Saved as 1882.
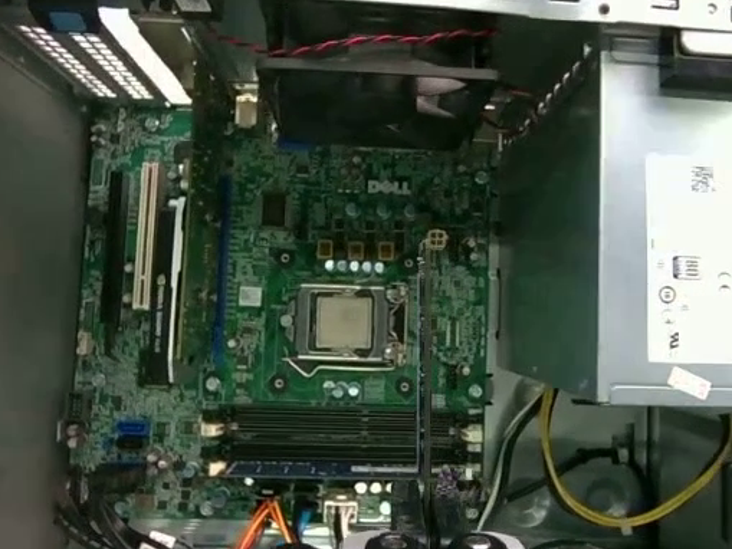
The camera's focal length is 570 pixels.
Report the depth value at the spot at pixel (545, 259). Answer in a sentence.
The photo places the spot at pixel (545, 259) at a depth of 271 mm.
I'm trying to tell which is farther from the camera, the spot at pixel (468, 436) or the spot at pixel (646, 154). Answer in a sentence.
Out of the spot at pixel (468, 436) and the spot at pixel (646, 154), the one further from the camera is the spot at pixel (468, 436).
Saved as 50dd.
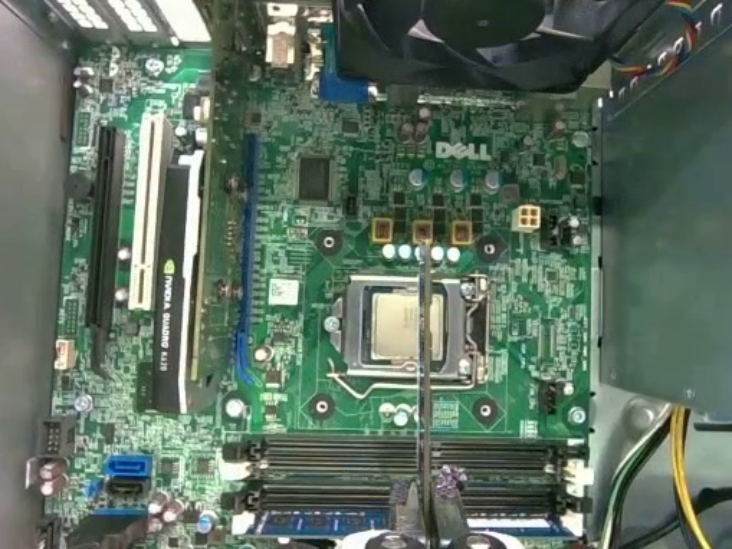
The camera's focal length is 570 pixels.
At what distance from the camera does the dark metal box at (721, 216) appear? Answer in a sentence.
Seen from the camera, the dark metal box at (721, 216) lies at a depth of 184 mm.
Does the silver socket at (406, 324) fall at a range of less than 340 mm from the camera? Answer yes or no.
yes
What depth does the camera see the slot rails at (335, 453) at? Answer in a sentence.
The slot rails at (335, 453) sit 255 mm from the camera.
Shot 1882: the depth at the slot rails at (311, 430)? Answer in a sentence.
The photo places the slot rails at (311, 430) at a depth of 335 mm.
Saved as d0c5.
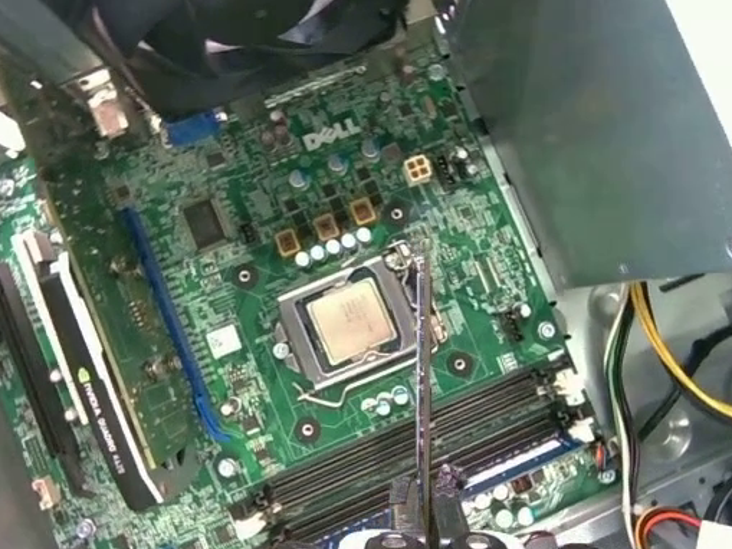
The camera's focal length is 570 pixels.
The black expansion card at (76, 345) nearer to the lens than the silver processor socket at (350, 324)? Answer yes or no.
yes
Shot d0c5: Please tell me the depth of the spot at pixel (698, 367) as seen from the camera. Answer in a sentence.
The spot at pixel (698, 367) is at a depth of 272 mm.
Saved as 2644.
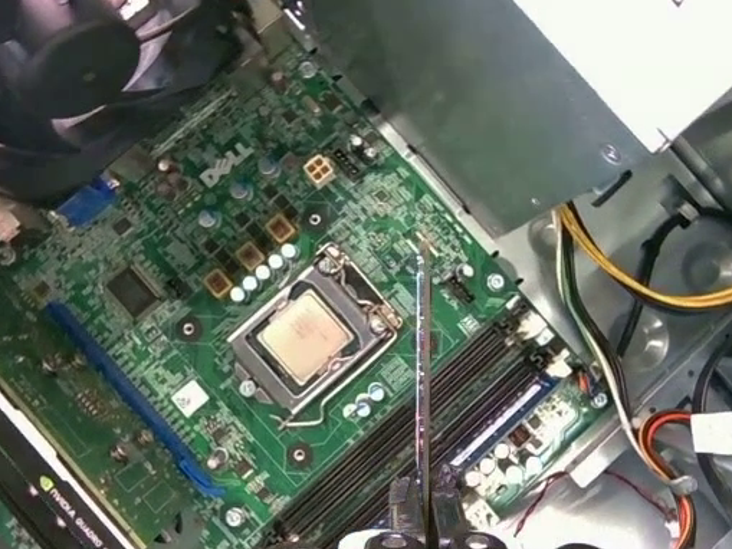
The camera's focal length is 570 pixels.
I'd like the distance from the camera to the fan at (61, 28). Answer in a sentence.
Looking through the camera, the fan at (61, 28) is about 150 mm away.
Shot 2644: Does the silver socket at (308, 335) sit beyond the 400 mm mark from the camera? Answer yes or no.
no
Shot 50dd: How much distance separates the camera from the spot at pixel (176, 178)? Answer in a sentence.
From where the picture was taken, the spot at pixel (176, 178) is about 194 mm away.
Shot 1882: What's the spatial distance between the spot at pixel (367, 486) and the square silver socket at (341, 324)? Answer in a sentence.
The real-world distance between the spot at pixel (367, 486) and the square silver socket at (341, 324) is approximately 96 mm.
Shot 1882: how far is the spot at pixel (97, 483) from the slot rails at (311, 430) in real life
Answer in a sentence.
From the slot rails at (311, 430) to the spot at pixel (97, 483) it is 115 mm.
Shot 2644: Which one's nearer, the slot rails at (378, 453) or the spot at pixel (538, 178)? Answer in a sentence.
Measured from the camera, the closer of the slot rails at (378, 453) and the spot at pixel (538, 178) is the spot at pixel (538, 178).
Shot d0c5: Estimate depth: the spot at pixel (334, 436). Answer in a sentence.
The spot at pixel (334, 436) has a depth from the camera of 257 mm.
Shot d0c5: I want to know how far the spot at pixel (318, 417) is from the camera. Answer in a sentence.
Seen from the camera, the spot at pixel (318, 417) lies at a depth of 257 mm.
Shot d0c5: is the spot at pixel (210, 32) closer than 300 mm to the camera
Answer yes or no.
yes
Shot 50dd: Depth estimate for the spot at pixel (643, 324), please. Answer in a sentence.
The photo places the spot at pixel (643, 324) at a depth of 234 mm.
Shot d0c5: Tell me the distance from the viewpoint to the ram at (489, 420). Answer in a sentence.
The ram at (489, 420) appears at a camera distance of 253 mm.
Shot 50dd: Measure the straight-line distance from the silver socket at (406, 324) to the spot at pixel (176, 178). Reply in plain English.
Straight-line distance, the silver socket at (406, 324) to the spot at pixel (176, 178): 117 mm.
